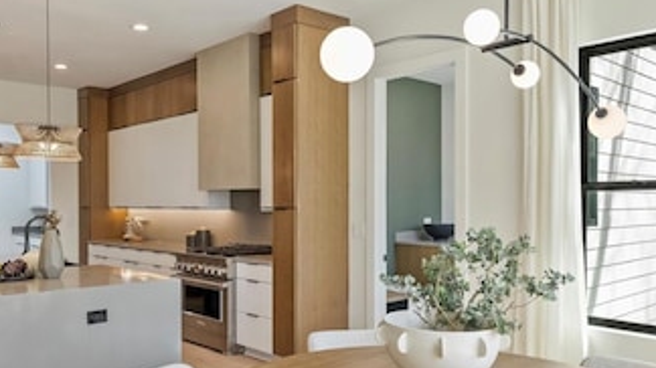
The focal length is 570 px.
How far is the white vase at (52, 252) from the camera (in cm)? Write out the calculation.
Opposite edges: (52, 224), (49, 279)
True size ≈ 37.2 cm
Size in the image = √((52 − 49)² + (279 − 224)²) = 55 px
Distance from the camera = focal length × true size / size in the image = 570 × 37.2 / 55 = 385.5 cm
